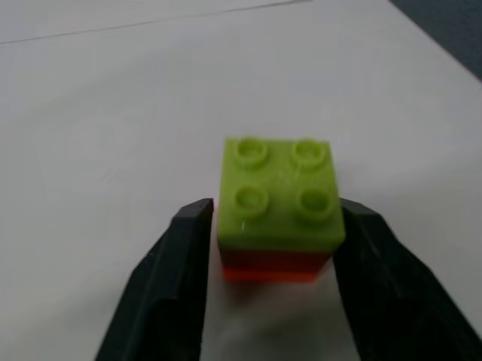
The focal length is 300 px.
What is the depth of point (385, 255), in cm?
6.4
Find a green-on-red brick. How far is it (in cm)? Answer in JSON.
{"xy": [278, 189], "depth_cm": 7.9}
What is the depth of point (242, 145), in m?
0.09
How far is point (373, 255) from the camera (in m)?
0.07
